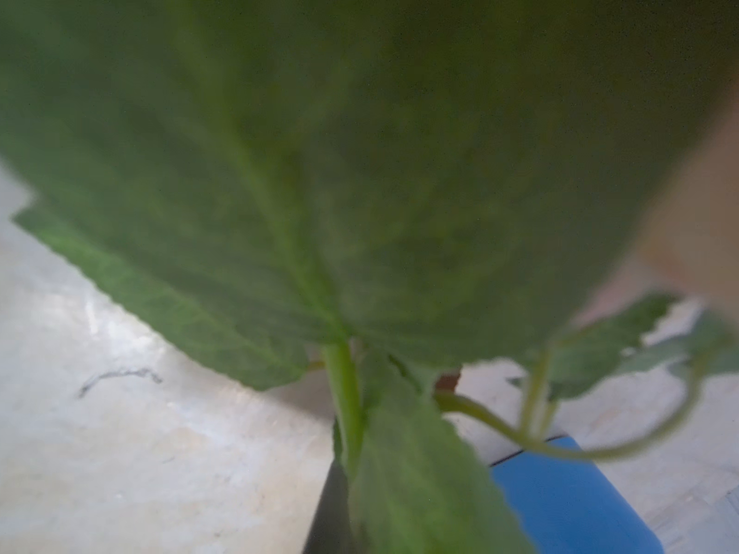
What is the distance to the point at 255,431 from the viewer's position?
0.086 metres

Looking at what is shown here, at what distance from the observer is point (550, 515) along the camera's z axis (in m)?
0.137

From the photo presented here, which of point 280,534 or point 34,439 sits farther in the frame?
point 280,534

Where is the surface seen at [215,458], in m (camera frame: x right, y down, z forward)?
(-0.045, 0.049, 0.085)

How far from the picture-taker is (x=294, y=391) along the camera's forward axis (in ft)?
0.277

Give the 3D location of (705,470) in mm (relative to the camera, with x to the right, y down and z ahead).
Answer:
(318, 172, 318)

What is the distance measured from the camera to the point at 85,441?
68 mm

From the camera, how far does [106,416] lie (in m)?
0.067

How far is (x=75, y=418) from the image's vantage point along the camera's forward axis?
0.065 m

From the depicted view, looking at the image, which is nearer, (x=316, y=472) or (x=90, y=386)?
(x=90, y=386)

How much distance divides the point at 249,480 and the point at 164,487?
24 mm

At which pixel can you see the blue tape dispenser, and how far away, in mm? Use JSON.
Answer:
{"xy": [569, 499], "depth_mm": 142}

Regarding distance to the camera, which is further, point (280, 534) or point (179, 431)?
point (280, 534)

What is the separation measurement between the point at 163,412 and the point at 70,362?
0.023 m

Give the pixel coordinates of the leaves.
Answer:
(328,192)

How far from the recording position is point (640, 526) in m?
0.143

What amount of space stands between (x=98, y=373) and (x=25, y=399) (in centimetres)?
1.4

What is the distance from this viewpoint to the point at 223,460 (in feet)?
0.285

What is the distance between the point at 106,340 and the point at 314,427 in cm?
5.9
